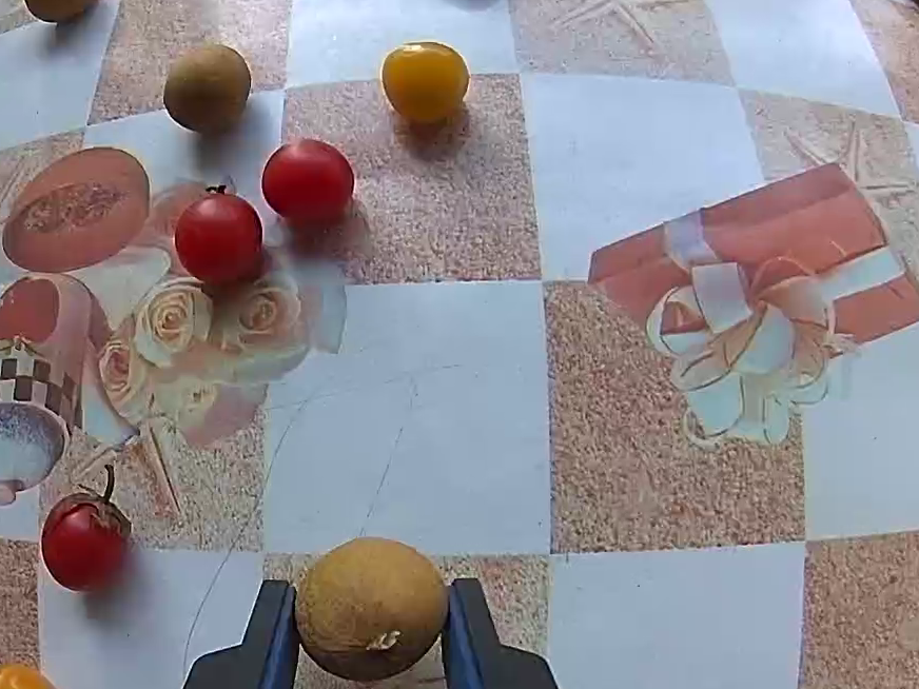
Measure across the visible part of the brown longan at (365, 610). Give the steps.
Real span ≈ 2.5 cm
Edge pixels: (296, 610), (447, 610)
Apparent span = 447 − 296 = 151 px
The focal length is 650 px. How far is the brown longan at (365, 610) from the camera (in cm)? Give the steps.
Distance = focal length × real span / apparent span = 650 × 2.5 / 151 = 10.8 cm
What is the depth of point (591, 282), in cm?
14.4
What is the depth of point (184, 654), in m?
0.149
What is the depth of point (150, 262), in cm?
16.3
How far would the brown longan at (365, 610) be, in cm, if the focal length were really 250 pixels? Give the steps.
Distance = focal length × real span / apparent span = 250 × 2.5 / 151 = 4.1 cm
